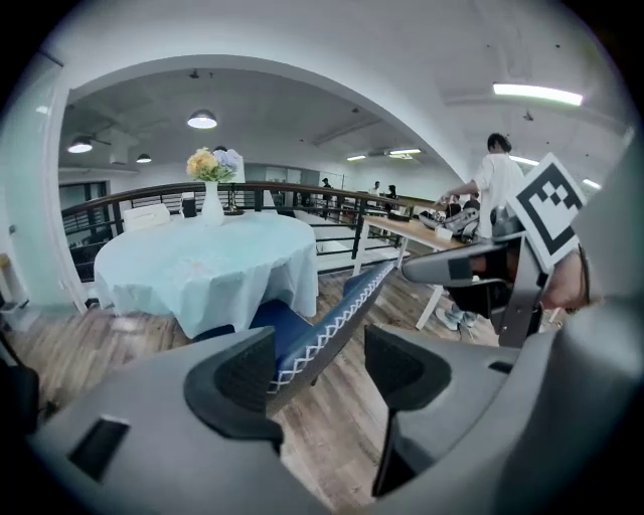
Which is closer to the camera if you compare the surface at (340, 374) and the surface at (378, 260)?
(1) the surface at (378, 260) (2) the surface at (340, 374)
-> (2)
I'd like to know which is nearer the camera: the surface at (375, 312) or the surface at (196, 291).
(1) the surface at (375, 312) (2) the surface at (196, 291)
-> (2)
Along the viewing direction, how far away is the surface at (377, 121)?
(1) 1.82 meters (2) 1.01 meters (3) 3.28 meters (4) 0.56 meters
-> (3)
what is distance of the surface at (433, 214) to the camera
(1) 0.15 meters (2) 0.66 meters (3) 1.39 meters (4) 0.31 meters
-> (3)
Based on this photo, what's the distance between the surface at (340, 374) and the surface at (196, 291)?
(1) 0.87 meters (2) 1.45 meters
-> (1)
